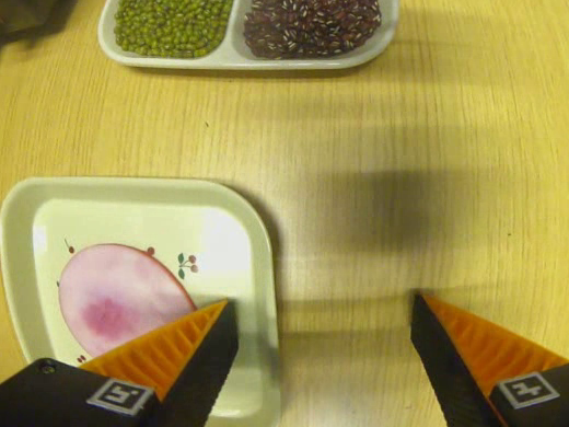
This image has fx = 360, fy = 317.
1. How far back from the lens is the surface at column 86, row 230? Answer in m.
0.155 m
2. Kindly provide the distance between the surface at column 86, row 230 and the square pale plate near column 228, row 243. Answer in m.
0.075 m
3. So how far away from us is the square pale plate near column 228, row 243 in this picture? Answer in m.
0.147 m
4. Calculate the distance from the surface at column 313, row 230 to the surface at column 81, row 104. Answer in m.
0.144 m
